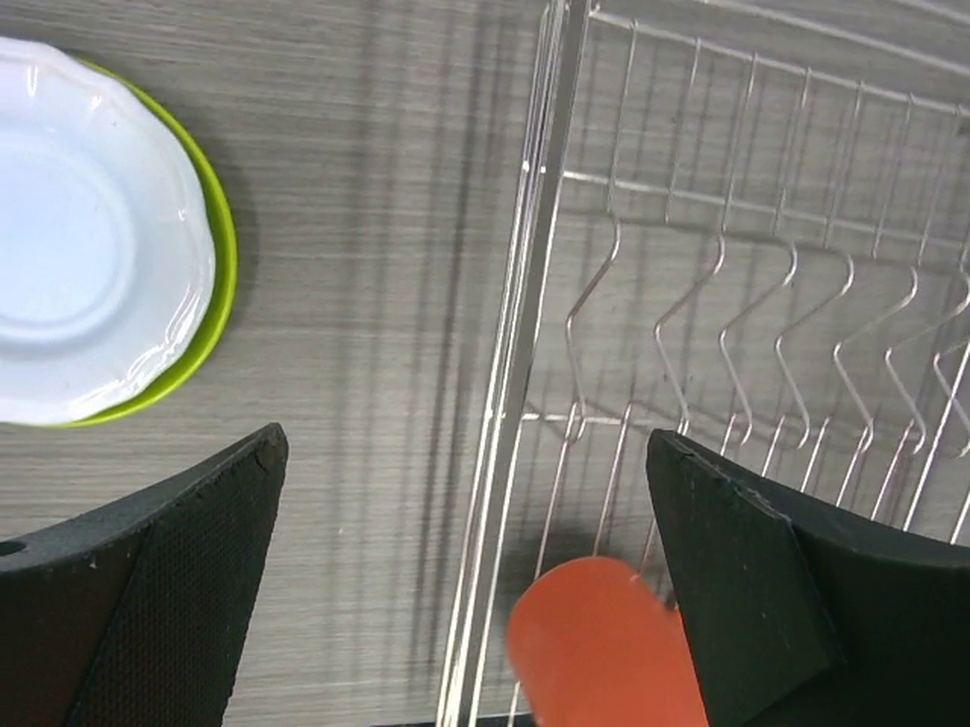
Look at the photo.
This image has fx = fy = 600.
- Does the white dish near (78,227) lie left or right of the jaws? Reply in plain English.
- From what I can see, left.
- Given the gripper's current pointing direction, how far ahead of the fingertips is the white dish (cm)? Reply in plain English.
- Approximately 11.8 cm.
